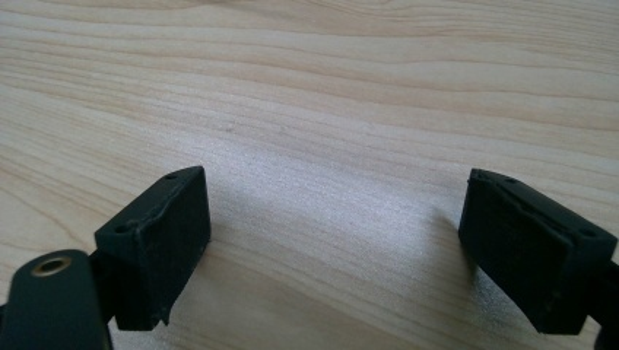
Who's closer to the camera, the surface at (301, 196) or the surface at (444, 66)? surface at (301, 196)
From the camera's viewpoint, is the surface at (475, 31) closer in than the surface at (107, 105)? No
I want to know how far the surface at (202, 150) is from the camera. [inches] Roughly is fine. 5
Tell me how far it is between the surface at (202, 150) and the surface at (107, 105). [inches] Roughly is fine. 2
Where along the depth axis is the surface at (234, 185), counting from the camera? [inches] Roughly is fine. 4
Guess how far the surface at (260, 184) is from the lens. [inches] Roughly is fine. 4
What's the spatial distance between the surface at (444, 66) and the surface at (234, 185)? [inches] Roughly is fine. 4
